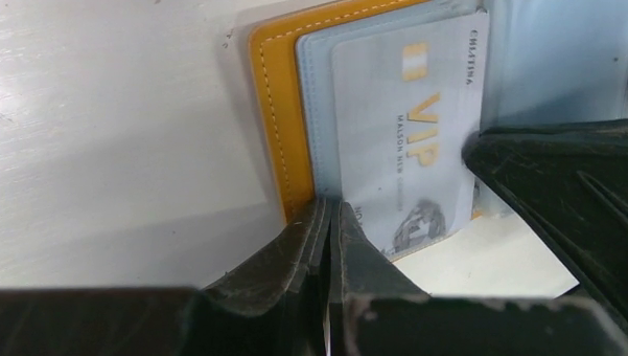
the spot at pixel x=575, y=29/the spot at pixel x=72, y=74 farther from lens:
spot at pixel x=575, y=29
distance from the spot at pixel x=142, y=274 to the spot at pixel x=199, y=143 (cm):
4.3
distance camera to the card at x=409, y=132 (cm):
14.9
the spot at pixel x=288, y=40 distance from lens (cm):
12.3
closest between the spot at pixel x=111, y=66 and the spot at pixel x=142, y=274:
spot at pixel x=111, y=66
camera range to the spot at pixel x=134, y=264 (cm):
13.5
the spot at pixel x=199, y=143 depth value (cm):
12.8
